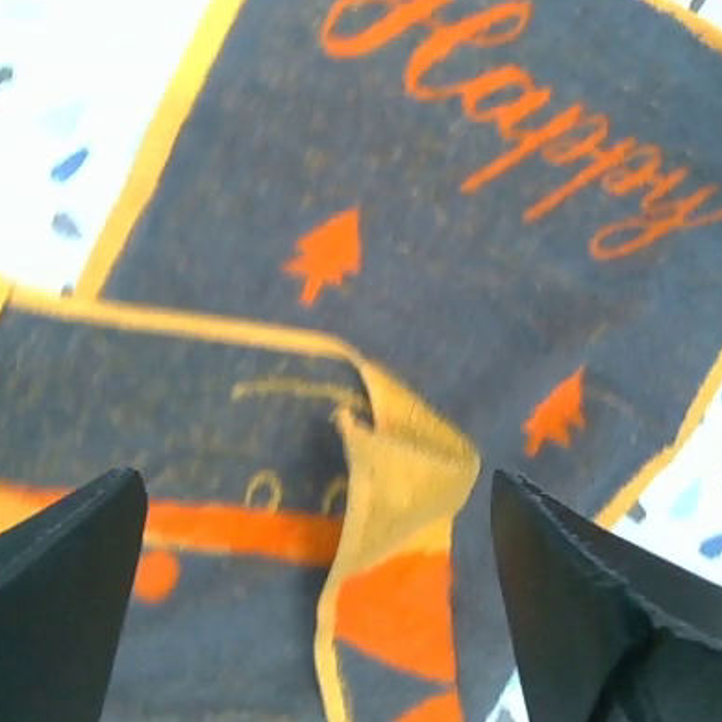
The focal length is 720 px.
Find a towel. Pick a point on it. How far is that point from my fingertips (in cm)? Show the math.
Where the fingertips would meet: at (314, 484), depth ≈ 14.8 cm
Towel: at (439, 145), depth ≈ 26.7 cm
Forward = object depth − fingertip depth = 26.7 − 14.8 = 11.9 cm
Right of the fingertips ≈ 4.0 cm
Down from the fingertips ≈ -10.6 cm
Total distance = √(forward² + right² + down²) = √(11.9² + 4.0² + (-10.6)²) = 16.4 cm
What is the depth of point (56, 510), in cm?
11.8
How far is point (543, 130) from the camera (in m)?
0.28
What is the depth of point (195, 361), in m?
0.26
